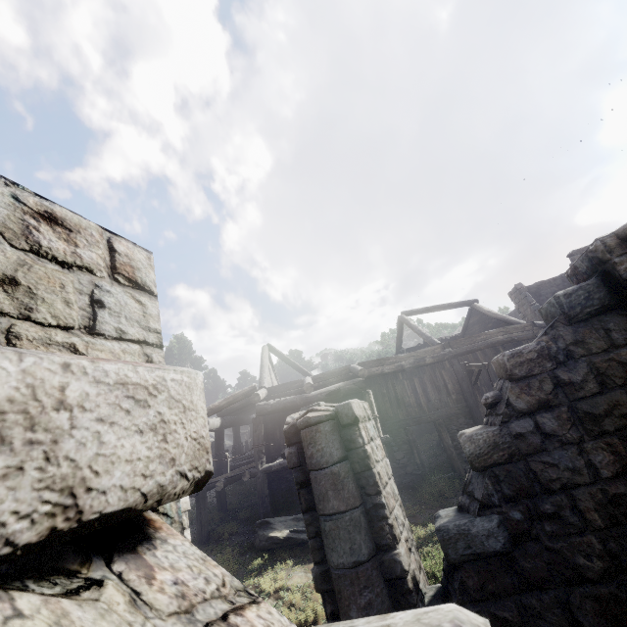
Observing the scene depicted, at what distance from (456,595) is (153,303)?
5230mm

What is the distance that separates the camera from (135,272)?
183 centimetres

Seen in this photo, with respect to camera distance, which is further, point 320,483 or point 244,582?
point 244,582

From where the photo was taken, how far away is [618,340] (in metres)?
4.20

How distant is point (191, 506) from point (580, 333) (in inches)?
684

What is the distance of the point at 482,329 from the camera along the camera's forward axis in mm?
19984

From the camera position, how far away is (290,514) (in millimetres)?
12102

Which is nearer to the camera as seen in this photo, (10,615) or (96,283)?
(10,615)

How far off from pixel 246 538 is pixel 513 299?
85.4 feet

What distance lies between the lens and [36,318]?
4.10ft

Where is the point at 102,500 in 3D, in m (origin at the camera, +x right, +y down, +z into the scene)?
(-0.52, 0.46, 0.77)

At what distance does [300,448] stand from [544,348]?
3937mm

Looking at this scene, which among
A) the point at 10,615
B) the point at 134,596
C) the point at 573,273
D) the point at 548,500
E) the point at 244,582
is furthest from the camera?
the point at 244,582

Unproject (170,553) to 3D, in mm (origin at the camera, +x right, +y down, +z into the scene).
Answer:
(-458, 770, 1008)

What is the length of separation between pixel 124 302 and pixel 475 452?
15.5ft

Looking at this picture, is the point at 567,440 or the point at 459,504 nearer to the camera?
the point at 567,440

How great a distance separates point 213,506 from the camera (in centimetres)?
1492

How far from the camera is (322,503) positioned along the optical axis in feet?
14.8

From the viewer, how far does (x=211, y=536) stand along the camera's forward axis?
11359mm

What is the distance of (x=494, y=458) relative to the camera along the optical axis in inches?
170

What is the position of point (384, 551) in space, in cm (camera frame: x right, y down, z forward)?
(98, 328, 433)

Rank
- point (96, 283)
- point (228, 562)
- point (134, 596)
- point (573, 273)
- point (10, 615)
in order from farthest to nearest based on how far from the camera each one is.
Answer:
point (228, 562), point (573, 273), point (96, 283), point (134, 596), point (10, 615)

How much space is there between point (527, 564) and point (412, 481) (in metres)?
10.4
